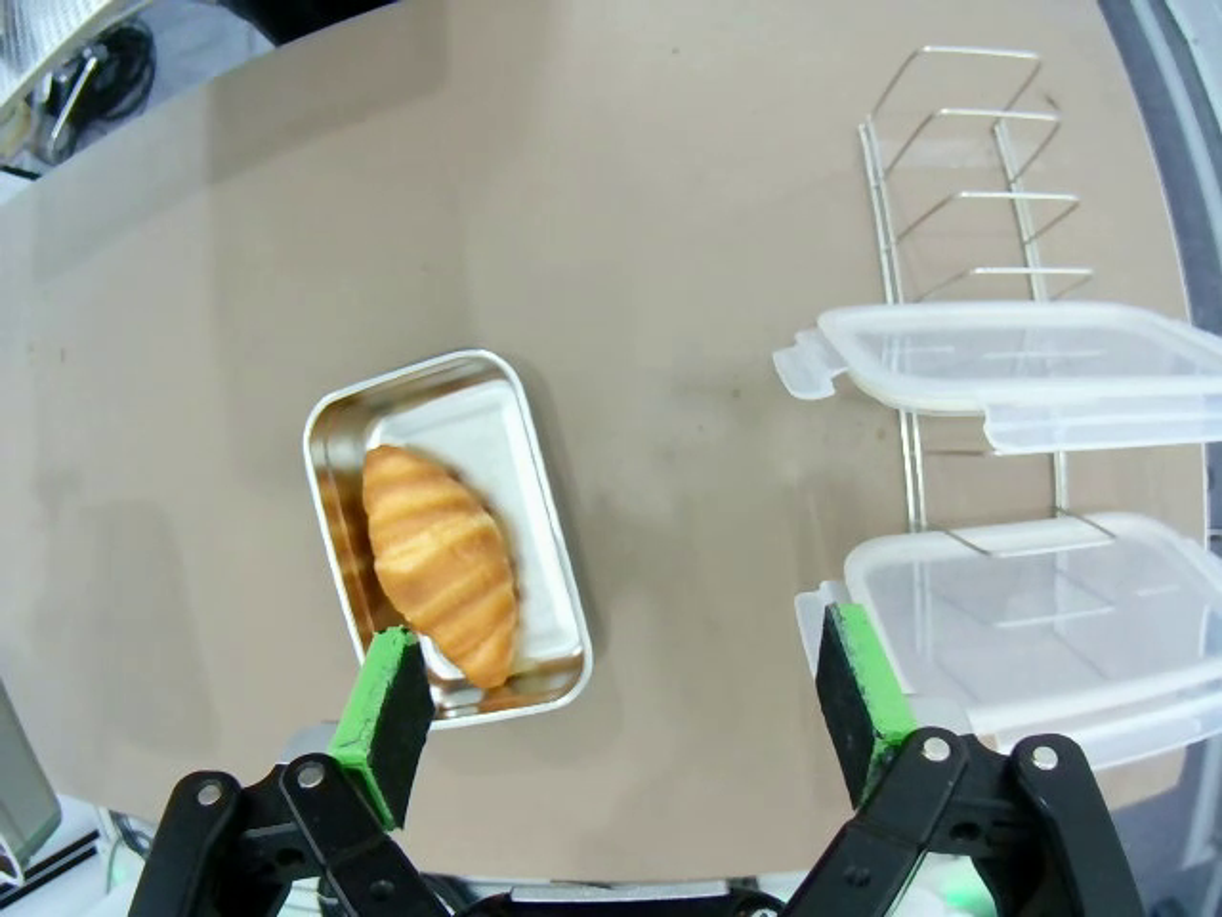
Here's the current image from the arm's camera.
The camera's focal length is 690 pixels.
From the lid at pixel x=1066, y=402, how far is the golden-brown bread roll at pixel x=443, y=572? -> 11.4 in
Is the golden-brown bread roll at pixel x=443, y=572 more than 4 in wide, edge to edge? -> No
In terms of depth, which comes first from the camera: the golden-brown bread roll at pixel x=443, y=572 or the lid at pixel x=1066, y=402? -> The lid
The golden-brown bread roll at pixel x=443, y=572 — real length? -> 4.7 in
